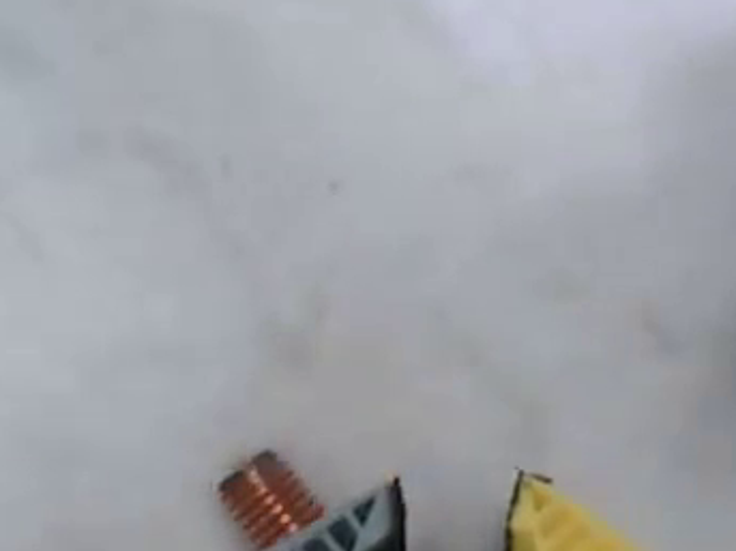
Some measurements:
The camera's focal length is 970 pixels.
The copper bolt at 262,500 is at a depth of fourteen centimetres.
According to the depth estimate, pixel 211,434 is fifteen centimetres from the camera.
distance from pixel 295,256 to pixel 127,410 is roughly three centimetres
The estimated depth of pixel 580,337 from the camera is fifteen centimetres.
